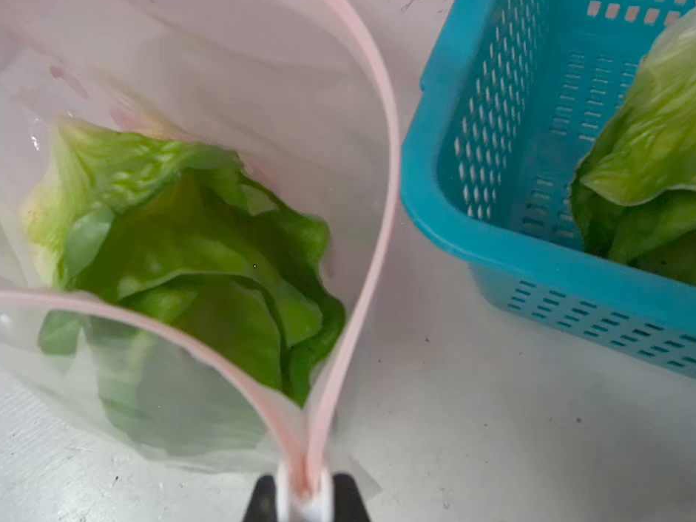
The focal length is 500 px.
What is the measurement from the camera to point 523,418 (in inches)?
9.42

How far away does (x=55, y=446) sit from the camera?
250mm

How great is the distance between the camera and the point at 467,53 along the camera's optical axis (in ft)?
0.670

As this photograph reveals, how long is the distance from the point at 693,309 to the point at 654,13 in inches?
9.38

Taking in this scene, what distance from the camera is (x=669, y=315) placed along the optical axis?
0.159 m

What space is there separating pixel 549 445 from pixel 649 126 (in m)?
0.133

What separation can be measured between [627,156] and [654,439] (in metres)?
0.113

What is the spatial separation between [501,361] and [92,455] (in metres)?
0.207

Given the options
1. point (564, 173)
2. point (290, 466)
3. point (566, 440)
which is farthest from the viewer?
point (564, 173)

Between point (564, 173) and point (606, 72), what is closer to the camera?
point (564, 173)

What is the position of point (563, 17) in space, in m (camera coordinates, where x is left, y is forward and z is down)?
(-0.137, 0.326, -0.148)

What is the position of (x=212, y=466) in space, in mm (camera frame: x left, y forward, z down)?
(64, 233, 88)

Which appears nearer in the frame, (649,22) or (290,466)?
(290,466)

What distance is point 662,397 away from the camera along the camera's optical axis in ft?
0.783

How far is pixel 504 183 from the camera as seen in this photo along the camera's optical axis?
278 millimetres

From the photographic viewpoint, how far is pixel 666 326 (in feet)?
0.526

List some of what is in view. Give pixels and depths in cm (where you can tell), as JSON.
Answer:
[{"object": "blue basket", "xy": [689, 338]}, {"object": "white slider", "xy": [304, 512], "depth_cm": 8.6}, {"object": "zip-top bag", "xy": [382, 123]}]

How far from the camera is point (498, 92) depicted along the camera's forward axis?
241mm
